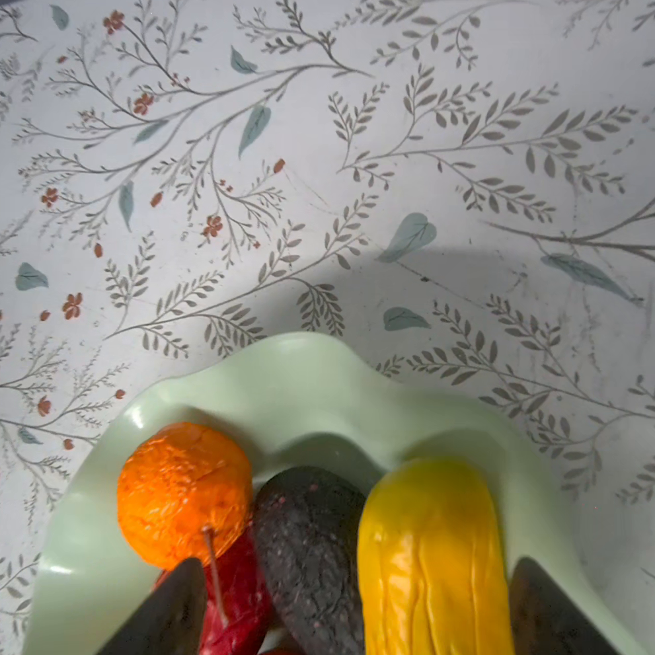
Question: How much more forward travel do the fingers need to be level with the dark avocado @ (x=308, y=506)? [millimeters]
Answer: 60 mm

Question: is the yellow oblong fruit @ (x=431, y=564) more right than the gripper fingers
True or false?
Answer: true

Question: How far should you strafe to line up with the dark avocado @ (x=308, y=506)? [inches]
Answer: left 0.7 in

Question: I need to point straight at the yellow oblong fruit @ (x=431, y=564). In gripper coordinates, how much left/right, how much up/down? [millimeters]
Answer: right 23 mm and down 29 mm

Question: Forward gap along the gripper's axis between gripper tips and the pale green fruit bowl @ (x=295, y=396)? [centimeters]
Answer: 8.6 cm

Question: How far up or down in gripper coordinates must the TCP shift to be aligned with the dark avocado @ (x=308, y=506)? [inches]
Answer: down 1.7 in

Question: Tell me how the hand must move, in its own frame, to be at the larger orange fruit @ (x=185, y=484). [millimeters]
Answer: left 60 mm, down 29 mm and forward 56 mm

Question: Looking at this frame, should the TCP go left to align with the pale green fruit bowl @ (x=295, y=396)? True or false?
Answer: true

